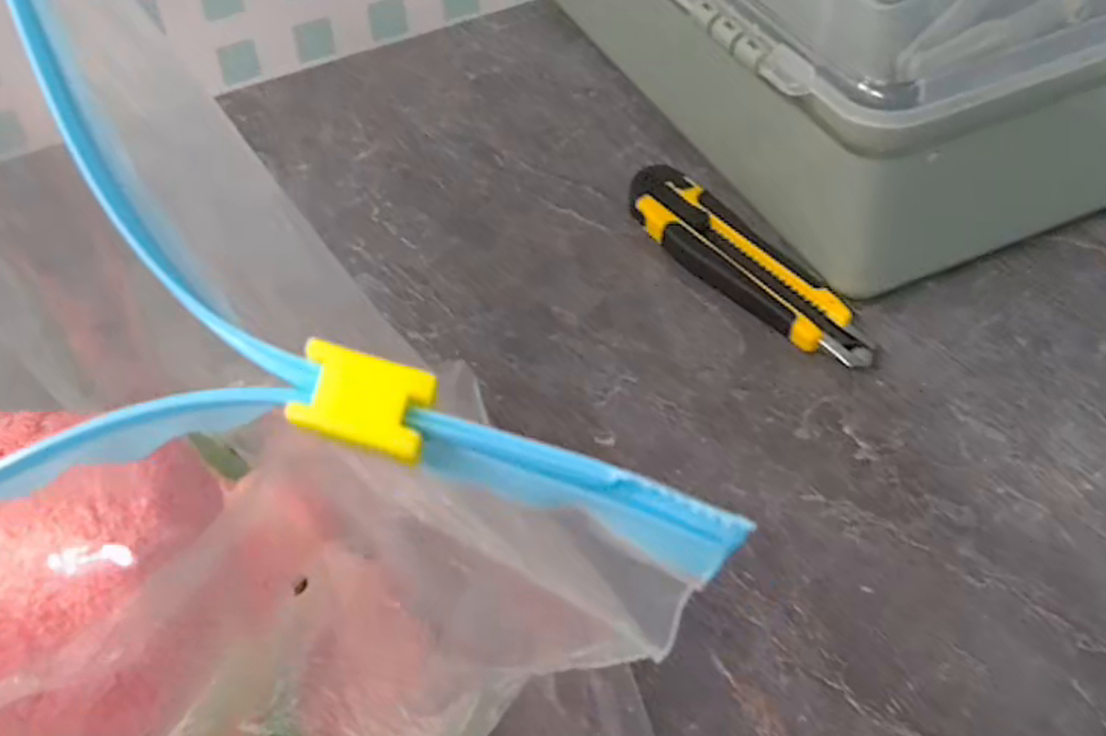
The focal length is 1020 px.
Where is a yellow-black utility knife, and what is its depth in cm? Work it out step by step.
Location: (694, 226)
Endpoints: (634, 183), (871, 361)
Apparent size = √((871 - 634)² + (361 - 183)²) = 296 px
Actual size ≈ 15.2 cm
Distance from the camera = focal length · actual size / apparent size = 1020 · 15.2 / 296 = 52.4 cm
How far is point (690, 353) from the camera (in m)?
0.487
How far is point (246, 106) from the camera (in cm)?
70.2
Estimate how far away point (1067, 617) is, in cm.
37.2
